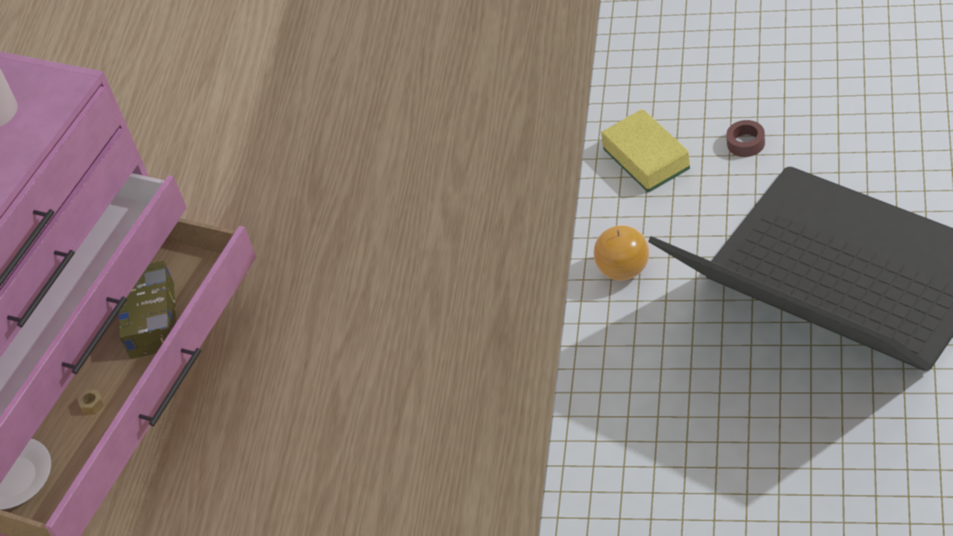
the laptop at (842,266) / the sponge at (645,150) distance	0.31 m
the laptop at (842,266) z distance from camera	2.12 m
true distance the surface at (939,236) to the surface at (336,226)	1.58 m
measured distance the surface at (915,277) to the surface at (625,184)	0.40 m
